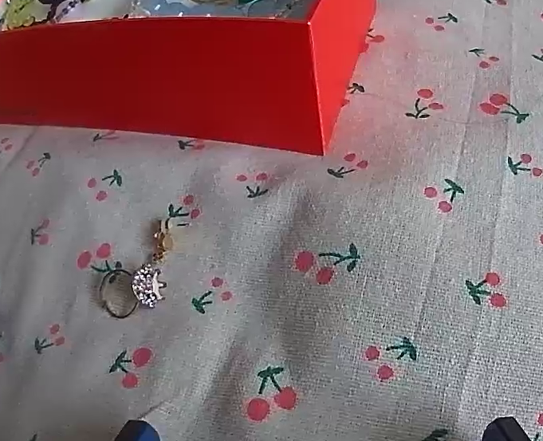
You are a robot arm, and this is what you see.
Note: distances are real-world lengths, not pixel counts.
The distance of the spot at column 143, row 63 from the spot at column 198, row 135 is about 3.7 centimeters.
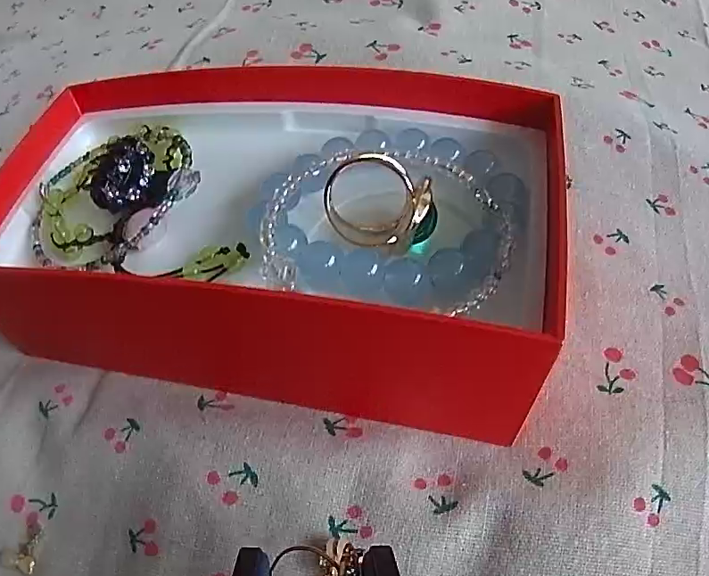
The distance of the spot at column 574, row 320 from the spot at column 370, row 358 is about 8.0 centimeters.
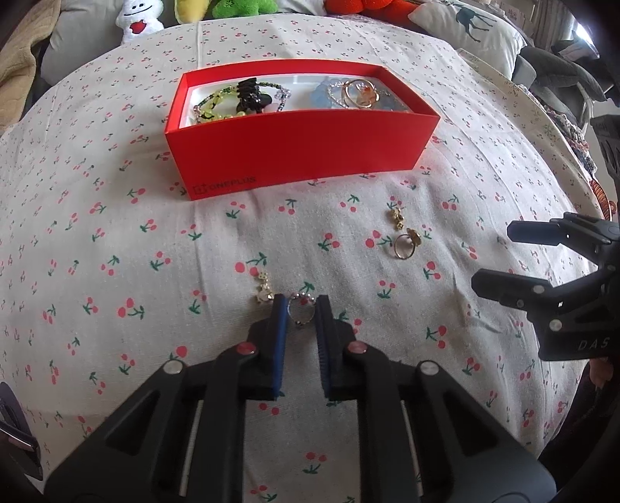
The distance of the spot at column 459, row 136 from the spot at column 338, row 88 is about 16.9 centimeters.
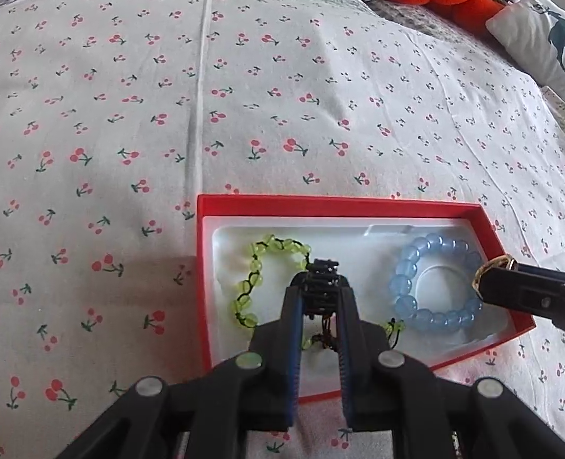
The distance of the spot at column 294, row 136 from the spot at column 248, row 310 is about 14.8 centimeters.
